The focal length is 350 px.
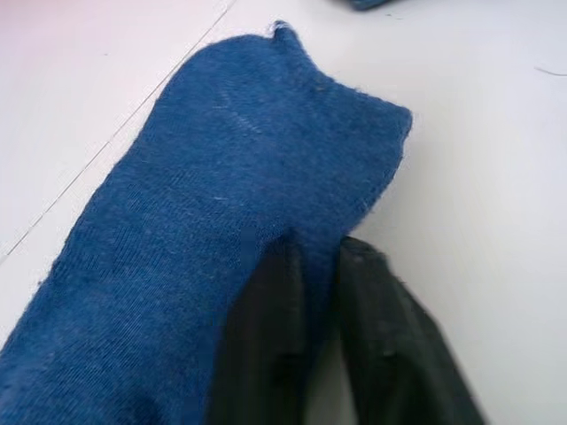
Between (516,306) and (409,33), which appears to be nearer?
(516,306)

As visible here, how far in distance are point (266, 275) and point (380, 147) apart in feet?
0.175

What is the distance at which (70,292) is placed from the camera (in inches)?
3.74

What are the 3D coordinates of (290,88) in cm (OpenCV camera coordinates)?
(0.2, -4.1, 11.6)

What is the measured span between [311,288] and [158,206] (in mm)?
51

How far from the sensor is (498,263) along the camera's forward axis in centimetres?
10.1

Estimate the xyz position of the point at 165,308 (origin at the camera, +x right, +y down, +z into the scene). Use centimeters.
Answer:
(-3.0, 2.5, 8.9)

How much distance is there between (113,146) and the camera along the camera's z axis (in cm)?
16.4

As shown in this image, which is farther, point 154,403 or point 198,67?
point 198,67

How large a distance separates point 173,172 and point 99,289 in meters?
0.040

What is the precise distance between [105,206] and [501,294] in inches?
4.59

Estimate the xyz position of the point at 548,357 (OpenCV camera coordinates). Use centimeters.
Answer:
(6.8, 3.7, 8.7)

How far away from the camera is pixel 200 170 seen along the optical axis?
11.1cm

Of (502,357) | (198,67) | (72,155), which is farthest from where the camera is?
(72,155)

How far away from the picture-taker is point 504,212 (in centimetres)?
10.8

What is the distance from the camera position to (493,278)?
0.326 feet

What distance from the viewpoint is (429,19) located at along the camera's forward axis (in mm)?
158

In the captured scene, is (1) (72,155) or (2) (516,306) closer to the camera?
(2) (516,306)

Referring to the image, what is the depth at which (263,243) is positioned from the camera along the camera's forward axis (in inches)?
3.68

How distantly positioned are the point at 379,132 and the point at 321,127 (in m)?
0.018

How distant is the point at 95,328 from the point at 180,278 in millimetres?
25

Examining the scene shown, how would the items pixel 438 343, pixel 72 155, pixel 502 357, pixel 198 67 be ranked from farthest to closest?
pixel 72 155 > pixel 198 67 > pixel 502 357 > pixel 438 343

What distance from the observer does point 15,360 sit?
8.4cm
